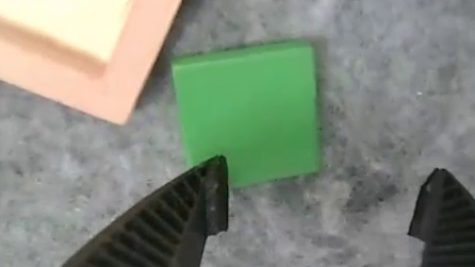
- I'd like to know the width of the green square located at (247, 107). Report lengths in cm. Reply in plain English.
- The green square located at (247, 107) measures 3.6 centimetres across.
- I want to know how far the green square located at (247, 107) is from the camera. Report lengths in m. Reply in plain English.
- From the viewpoint of this photo, the green square located at (247, 107) is 0.121 metres away.
